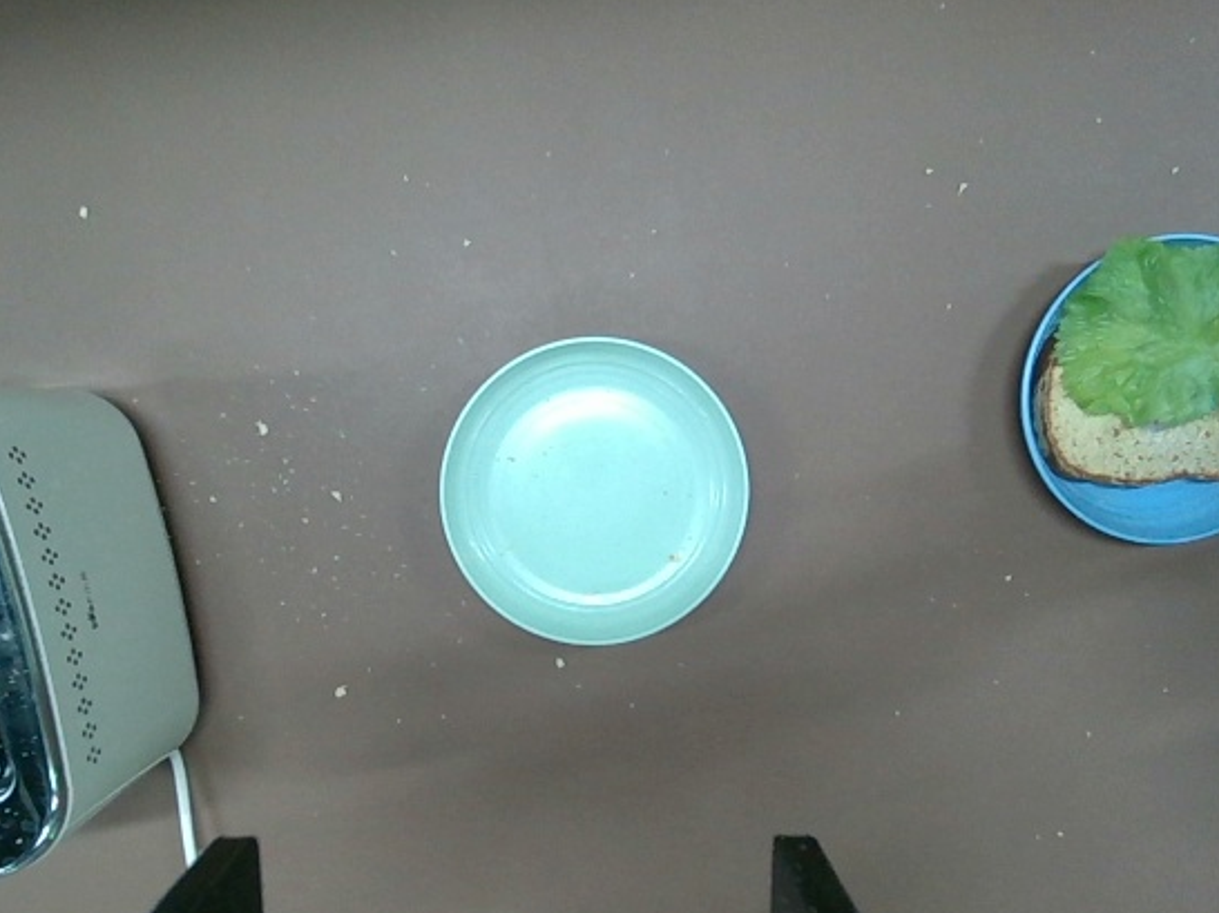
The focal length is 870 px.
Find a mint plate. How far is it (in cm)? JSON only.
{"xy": [597, 489], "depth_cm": 57.5}
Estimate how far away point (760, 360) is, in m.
0.57
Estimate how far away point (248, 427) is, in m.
0.57
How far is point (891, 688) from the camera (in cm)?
60.0
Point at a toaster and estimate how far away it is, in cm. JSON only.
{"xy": [77, 585], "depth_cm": 45.2}
